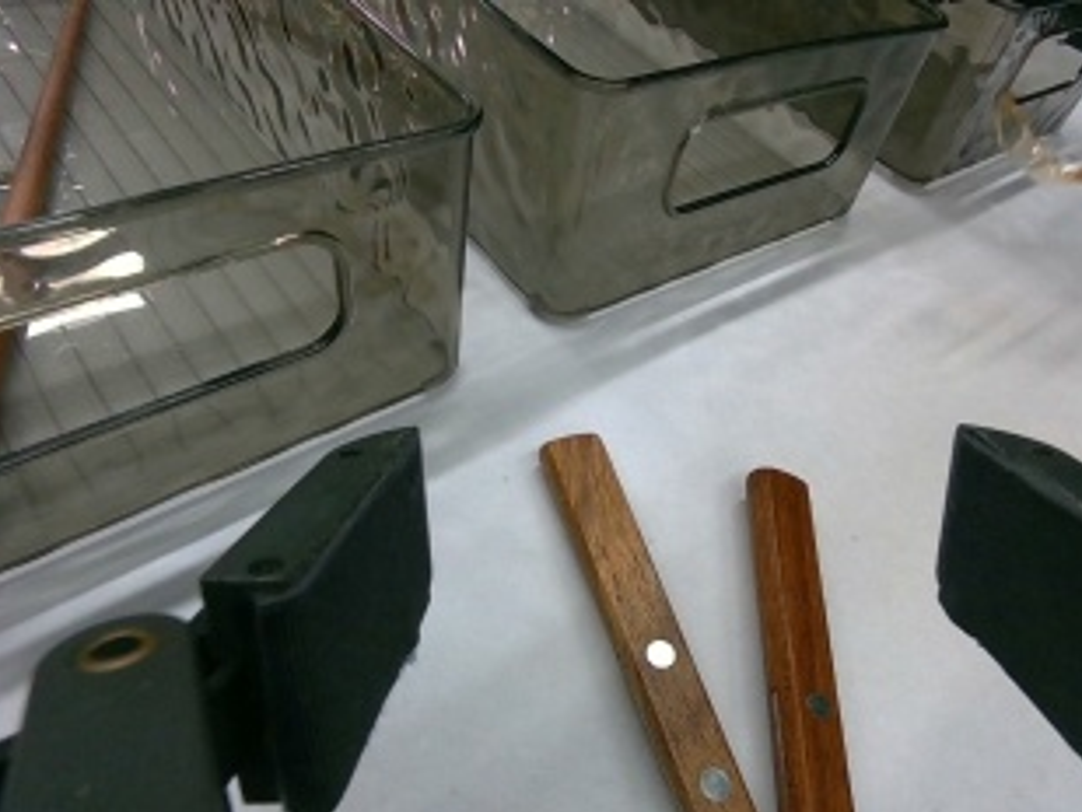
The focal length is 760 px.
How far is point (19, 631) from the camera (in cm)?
14.4
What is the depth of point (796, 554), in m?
0.178
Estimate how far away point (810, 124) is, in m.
0.293
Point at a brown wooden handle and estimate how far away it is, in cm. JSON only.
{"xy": [656, 656], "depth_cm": 15.5}
